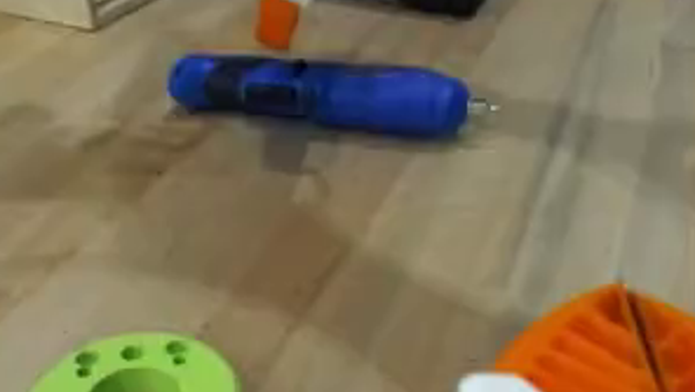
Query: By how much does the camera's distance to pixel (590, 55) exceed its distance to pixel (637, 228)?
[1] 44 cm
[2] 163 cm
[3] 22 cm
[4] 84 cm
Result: 3
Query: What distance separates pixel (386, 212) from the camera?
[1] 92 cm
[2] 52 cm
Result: 2
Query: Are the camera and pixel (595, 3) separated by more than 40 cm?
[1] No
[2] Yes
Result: 2
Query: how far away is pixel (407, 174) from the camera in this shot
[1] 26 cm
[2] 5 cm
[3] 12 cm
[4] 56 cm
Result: 4
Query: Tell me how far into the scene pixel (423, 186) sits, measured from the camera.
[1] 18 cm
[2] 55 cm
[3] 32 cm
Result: 2
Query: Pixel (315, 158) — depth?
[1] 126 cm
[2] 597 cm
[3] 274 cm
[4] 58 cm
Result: 4
